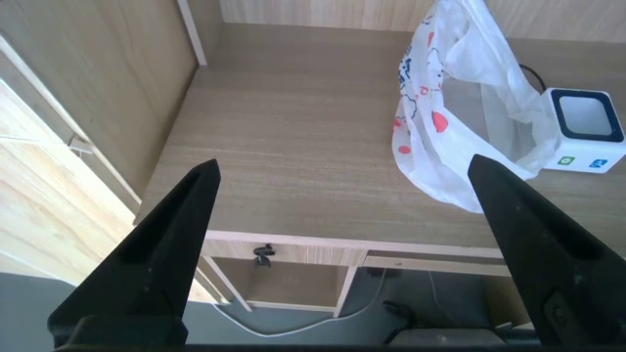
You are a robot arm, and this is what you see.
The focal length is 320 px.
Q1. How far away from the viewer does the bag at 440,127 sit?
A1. The depth is 15.6 inches.

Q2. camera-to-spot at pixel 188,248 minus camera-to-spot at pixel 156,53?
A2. Approximately -14.5 inches.

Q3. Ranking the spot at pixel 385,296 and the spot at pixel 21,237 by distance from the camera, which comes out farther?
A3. The spot at pixel 385,296 sits farther back.

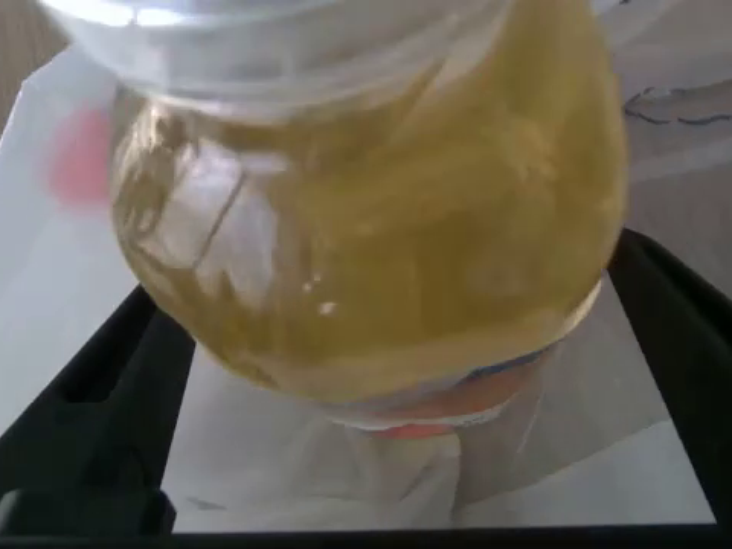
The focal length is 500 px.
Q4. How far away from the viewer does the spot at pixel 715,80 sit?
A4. The depth is 6.9 inches.

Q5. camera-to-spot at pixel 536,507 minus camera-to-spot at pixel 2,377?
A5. Approximately -1.9 inches.

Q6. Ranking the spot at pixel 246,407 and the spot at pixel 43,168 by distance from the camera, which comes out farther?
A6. The spot at pixel 43,168 sits farther back.

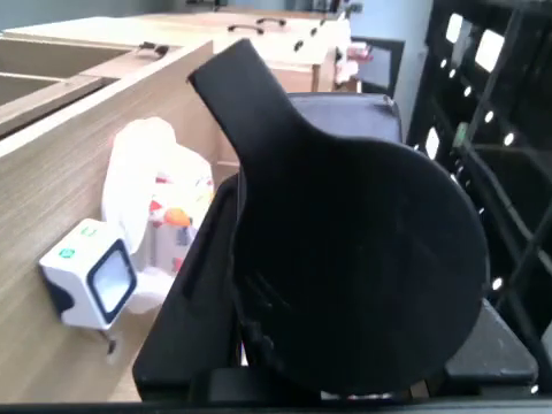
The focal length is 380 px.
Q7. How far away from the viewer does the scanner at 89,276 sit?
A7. The depth is 17.4 inches.

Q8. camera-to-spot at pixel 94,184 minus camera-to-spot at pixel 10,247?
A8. Approximately 5.1 inches.

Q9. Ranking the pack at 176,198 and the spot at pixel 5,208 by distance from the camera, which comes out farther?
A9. The pack at 176,198 sits farther back.

